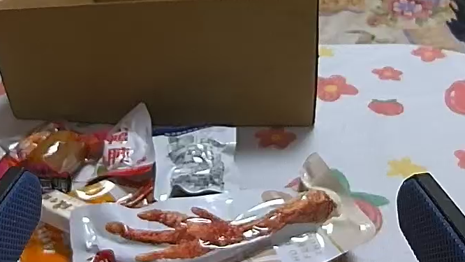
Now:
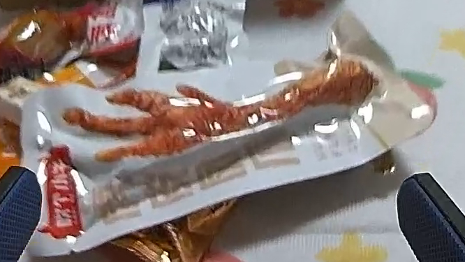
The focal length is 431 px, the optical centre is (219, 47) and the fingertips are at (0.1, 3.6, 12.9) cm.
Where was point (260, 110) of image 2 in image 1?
[253, 227]
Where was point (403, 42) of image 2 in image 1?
[358, 169]
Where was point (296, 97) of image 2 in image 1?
[279, 218]
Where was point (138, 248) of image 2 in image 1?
out of view
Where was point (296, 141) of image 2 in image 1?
[277, 248]
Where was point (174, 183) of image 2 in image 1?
out of view
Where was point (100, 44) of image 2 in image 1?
[117, 165]
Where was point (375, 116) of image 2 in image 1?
[334, 230]
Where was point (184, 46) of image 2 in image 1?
[191, 175]
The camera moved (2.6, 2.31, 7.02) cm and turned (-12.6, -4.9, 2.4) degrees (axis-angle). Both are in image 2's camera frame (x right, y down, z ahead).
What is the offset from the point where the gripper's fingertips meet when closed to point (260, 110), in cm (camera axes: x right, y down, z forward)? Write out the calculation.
Same point in image 1: (253, 227)
Lens distortion: too large to triangulate
Depth: about 16.8 cm
Right of the camera = (x - centre x) * depth / focal length = (260 - 219) * 16.8 / 431 = 1.6 cm
Down from the camera = (y - centre y) * depth / focal length = (110 - 47) * 16.8 / 431 = 2.5 cm
Offset = (right, down, depth) - fingertips = (1.6, 2.5, 16.8) - (0.1, 3.6, 12.9) = (1.5, -1.1, 3.9) cm
Between the fingers? no
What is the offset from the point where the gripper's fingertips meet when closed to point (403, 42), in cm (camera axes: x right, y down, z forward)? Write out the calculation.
Same point in image 1: (358, 169)
Lens distortion: too large to triangulate
Depth: about 24.4 cm
Right of the camera: about 11.2 cm
Down from the camera: about -0.3 cm
Offset = (right, down, depth) - fingertips = (11.2, -0.3, 24.4) - (0.1, 3.6, 12.9) = (11.1, -3.9, 11.5) cm
Between the fingers? no
